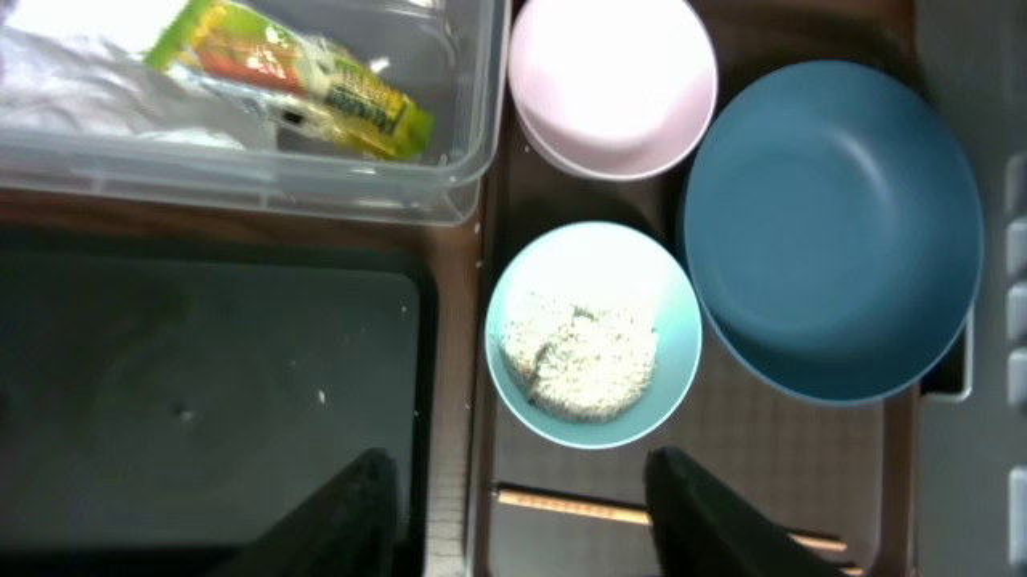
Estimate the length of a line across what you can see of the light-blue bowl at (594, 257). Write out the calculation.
Actual span: about 12.1 cm
Edges: (593, 223), (593, 447)
Apparent span = 447 - 223 = 224 px
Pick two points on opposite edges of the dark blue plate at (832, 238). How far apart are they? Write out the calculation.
Actual span: about 19.1 cm
Edges: (725, 340), (941, 124)
Apparent span = sqrt((941 - 725)^2 + (340 - 124)^2) = 305 px
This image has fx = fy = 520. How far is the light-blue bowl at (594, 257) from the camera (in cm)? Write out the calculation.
Distance from the camera = focal length * actual span / apparent span = 520 * 12.1 / 224 = 28.1 cm
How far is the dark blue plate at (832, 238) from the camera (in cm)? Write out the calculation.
Distance from the camera = focal length * actual span / apparent span = 520 * 19.1 / 305 = 32.6 cm
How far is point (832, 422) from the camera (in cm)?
35.2
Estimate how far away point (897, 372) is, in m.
0.313
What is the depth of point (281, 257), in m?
0.294
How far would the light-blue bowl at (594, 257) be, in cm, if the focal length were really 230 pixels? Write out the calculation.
Distance from the camera = focal length * actual span / apparent span = 230 * 12.1 / 224 = 12.4 cm
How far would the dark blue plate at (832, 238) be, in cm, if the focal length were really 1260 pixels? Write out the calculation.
Distance from the camera = focal length * actual span / apparent span = 1260 * 19.1 / 305 = 78.9 cm
